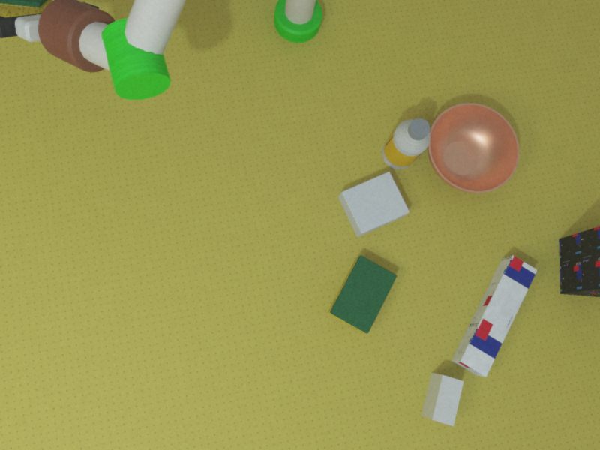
sensor-to-spot at pixel (443,441) distance	84.9 cm
the sponge at (362,294) distance to camera	84.8 cm
the sponge at (362,294) → the bottle at (406,143) length	23.9 cm
